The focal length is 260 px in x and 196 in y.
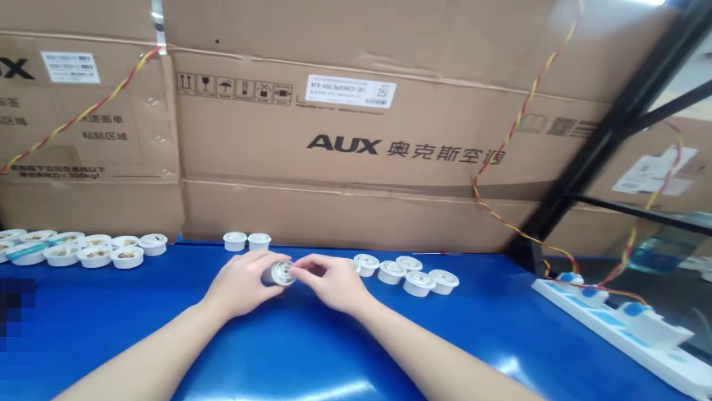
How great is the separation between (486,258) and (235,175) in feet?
2.147

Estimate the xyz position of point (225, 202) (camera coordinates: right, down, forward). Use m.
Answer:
(-0.262, 0.005, 0.479)

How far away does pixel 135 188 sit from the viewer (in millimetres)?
396

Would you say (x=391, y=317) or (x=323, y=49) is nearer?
(x=391, y=317)

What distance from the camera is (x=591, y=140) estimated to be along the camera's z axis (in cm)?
64.7

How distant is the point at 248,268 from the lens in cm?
32.3

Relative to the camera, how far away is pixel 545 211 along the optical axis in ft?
2.370

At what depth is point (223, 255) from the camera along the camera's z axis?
0.495 meters

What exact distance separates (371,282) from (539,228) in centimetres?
45.0

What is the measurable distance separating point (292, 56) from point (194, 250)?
496mm

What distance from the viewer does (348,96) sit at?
0.441 m

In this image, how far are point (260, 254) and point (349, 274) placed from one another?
0.429 feet

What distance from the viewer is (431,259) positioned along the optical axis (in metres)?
0.684

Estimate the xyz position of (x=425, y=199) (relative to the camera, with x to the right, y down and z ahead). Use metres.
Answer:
(0.134, -0.001, 0.597)

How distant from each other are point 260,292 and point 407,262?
31.0cm

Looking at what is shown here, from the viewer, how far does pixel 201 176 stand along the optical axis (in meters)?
0.448

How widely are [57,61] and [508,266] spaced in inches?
40.15

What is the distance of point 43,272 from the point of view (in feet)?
1.025

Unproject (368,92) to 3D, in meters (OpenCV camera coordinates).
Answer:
(0.014, -0.233, 0.448)
